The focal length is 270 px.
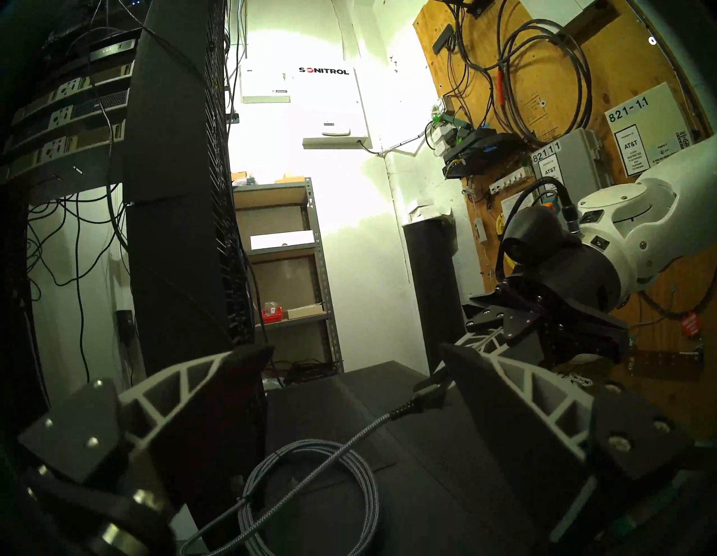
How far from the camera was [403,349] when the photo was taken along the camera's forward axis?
1882 millimetres

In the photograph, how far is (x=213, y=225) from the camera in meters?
0.412

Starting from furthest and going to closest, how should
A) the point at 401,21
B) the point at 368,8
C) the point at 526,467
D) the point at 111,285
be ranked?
the point at 368,8
the point at 401,21
the point at 111,285
the point at 526,467

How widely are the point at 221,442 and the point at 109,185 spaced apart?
20.34 inches

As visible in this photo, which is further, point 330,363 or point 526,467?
point 330,363

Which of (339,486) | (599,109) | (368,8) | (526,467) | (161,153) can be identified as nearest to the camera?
(526,467)

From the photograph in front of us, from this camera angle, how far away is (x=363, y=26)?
79.44 inches

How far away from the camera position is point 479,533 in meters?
0.169

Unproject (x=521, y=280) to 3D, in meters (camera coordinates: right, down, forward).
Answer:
(0.139, 0.004, 0.220)

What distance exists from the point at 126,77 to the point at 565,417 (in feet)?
2.773

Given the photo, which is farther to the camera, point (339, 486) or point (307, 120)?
point (307, 120)

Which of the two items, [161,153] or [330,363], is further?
[330,363]

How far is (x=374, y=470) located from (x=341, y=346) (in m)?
1.512

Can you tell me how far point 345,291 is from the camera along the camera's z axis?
181.0cm

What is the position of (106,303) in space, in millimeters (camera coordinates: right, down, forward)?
(-1291, 146, 1207)

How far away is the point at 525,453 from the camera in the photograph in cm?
6.2

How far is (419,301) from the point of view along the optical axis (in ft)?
5.785

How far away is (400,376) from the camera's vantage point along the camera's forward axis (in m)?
0.587

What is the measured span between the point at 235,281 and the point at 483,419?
22.00 inches

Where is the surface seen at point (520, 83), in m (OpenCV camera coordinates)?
(0.714, -0.837, 1.024)

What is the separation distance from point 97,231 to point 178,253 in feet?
4.421

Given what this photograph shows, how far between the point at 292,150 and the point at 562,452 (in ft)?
6.631

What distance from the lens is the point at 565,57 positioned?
78.2cm
